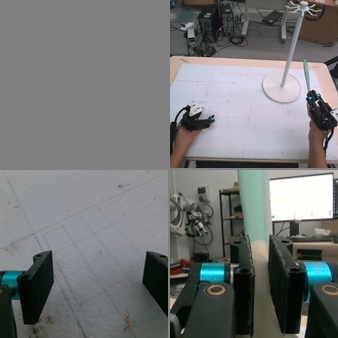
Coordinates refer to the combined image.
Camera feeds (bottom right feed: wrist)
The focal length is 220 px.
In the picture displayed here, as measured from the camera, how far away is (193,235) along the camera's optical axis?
9.886 feet

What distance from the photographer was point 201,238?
3478 millimetres

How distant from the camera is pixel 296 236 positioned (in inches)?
73.41

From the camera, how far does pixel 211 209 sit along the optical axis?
10.963ft

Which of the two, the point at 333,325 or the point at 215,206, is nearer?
the point at 333,325

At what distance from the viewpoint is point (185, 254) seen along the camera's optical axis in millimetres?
3085

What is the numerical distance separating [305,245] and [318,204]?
1.336 feet

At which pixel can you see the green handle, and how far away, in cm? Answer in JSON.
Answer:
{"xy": [252, 189], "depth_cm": 12.9}

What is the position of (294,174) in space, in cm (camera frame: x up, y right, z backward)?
(98.5, 49.5, -276.8)

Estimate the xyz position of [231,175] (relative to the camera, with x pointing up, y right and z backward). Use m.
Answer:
(1.138, -0.323, -3.176)

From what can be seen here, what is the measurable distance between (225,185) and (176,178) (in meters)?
0.867

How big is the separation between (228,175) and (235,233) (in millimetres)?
841

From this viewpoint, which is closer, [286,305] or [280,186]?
[286,305]

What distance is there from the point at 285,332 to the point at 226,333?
0.122ft

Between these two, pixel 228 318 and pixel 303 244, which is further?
pixel 303 244

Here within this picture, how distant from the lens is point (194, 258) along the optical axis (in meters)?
3.237

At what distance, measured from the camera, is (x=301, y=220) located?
5.853 ft

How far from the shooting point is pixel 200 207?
3.315 m
